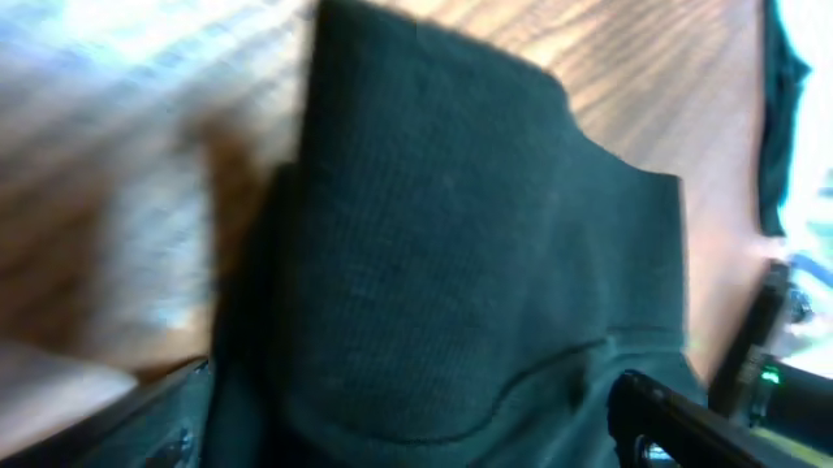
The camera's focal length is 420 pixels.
**State the gripper-frame displacement from the fingertips to the black fabric at (785, 69).**
278 mm to the right; 46 mm up; 270 mm forward

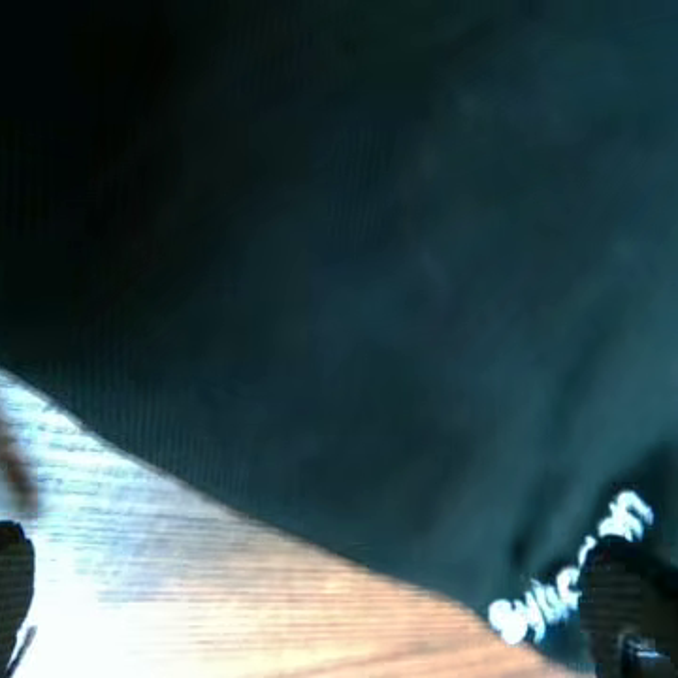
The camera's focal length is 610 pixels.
**State the gripper-frame displacement from the fingertips to the black fabric at (445, 264).**
22 mm to the right; 41 mm up; 20 mm forward

